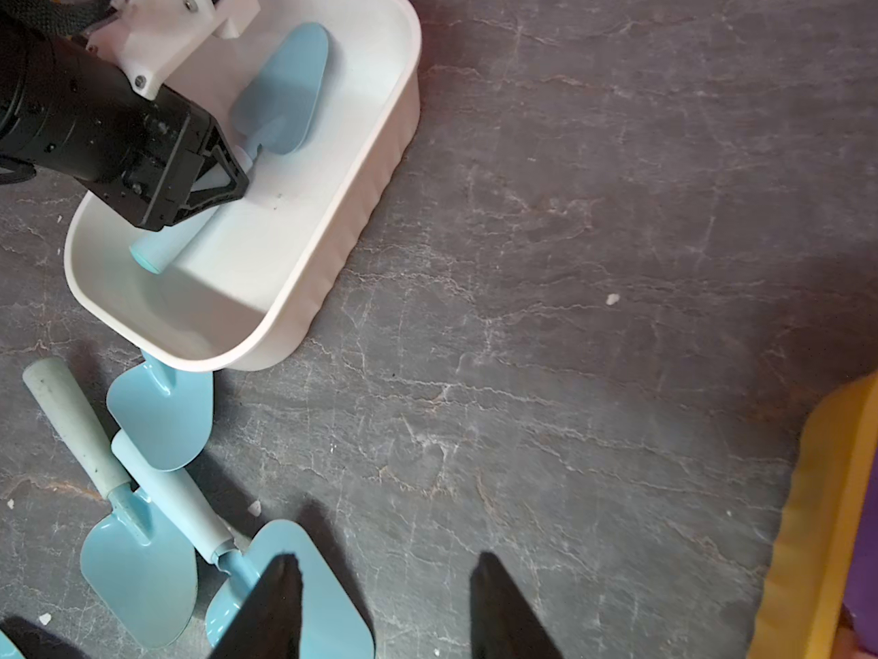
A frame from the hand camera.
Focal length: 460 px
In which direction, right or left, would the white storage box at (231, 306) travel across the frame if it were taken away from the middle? Left
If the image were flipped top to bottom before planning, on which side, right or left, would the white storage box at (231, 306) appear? Left
